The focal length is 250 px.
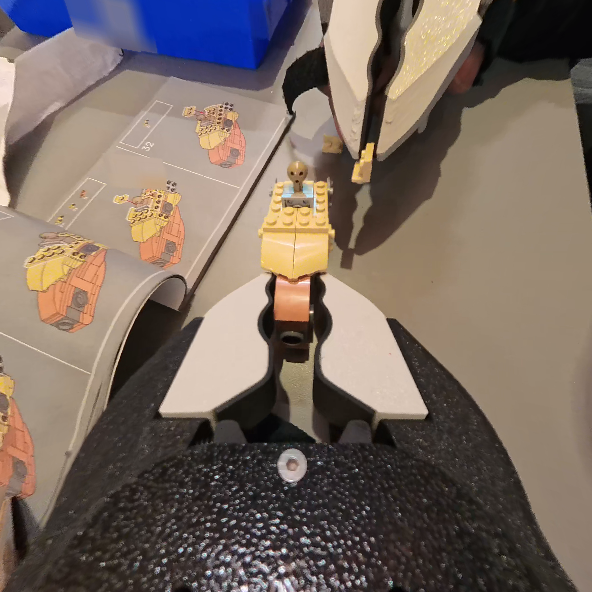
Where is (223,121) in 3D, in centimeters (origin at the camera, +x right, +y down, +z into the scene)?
(-6.2, -14.9, 21.3)

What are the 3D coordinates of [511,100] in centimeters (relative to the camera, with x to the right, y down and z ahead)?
(19.2, -17.5, 22.1)

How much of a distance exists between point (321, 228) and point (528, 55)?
30.4 centimetres

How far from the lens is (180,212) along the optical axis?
0.181 meters

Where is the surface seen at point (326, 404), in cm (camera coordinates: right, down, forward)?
(0.9, 3.1, 7.1)

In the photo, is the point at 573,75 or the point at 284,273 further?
the point at 573,75

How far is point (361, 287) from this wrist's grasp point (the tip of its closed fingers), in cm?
5.0

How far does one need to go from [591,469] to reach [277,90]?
34.4 centimetres

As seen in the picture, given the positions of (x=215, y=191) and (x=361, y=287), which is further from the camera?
(x=215, y=191)

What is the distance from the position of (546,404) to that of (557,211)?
0.460 ft

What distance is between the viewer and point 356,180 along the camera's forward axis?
4.52 inches

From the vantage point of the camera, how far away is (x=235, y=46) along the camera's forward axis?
22.3cm

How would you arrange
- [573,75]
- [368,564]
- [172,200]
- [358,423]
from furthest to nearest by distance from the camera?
1. [573,75]
2. [172,200]
3. [358,423]
4. [368,564]

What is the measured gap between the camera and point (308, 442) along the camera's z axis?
137 mm

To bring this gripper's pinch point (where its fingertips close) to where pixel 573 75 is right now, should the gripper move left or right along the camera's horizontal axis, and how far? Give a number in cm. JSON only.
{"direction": "right", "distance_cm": 151.3}

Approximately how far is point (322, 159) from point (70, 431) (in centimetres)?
23.4

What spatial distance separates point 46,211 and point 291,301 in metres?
0.210

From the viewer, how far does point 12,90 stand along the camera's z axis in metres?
0.188

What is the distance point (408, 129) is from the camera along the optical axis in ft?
0.358

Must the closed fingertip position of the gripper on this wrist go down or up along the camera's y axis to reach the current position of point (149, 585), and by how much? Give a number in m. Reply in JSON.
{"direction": "down", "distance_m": 0.053}

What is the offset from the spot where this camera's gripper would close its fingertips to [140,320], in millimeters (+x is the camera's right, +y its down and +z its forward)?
(-98, 26, 14)

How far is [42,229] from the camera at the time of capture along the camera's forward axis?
14.3 cm

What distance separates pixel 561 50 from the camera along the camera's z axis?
0.756 feet

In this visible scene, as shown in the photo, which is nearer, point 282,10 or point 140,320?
point 140,320

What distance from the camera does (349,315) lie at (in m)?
0.095

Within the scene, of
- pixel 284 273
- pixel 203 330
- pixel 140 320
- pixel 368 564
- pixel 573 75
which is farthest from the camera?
pixel 573 75
